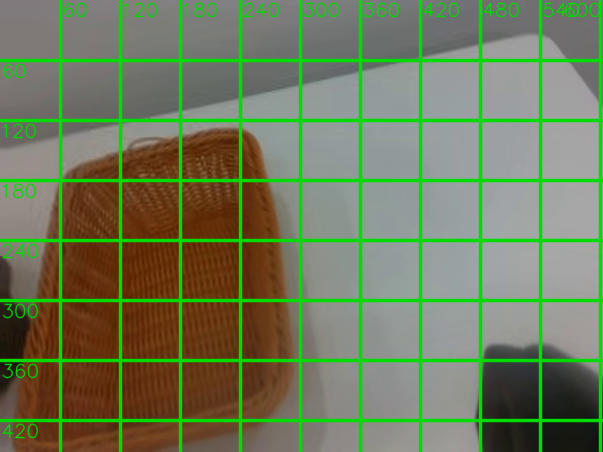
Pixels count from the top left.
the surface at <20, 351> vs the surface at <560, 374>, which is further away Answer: The surface at <20, 351>
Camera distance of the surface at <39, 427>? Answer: Roughly 43.4 cm
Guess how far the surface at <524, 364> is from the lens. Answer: Roughly 11.1 cm
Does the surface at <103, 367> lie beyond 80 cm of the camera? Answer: Nope
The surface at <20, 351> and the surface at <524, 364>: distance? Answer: Roughly 55.5 cm
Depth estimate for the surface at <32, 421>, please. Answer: Roughly 43.2 cm
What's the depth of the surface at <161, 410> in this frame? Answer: Roughly 50.4 cm
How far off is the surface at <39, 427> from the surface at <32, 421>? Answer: Roughly 0.7 cm
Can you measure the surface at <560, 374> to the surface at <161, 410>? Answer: Roughly 44.8 cm
